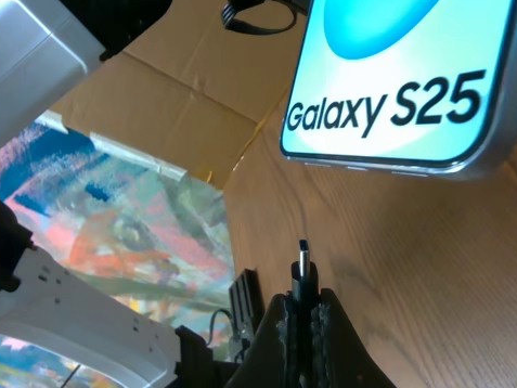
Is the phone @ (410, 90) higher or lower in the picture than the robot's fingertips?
The phone @ (410, 90) is higher in the picture.
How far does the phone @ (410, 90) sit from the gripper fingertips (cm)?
Looks like 6.5 cm.
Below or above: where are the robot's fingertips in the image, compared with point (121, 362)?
The robot's fingertips appear above point (121, 362) in the image.
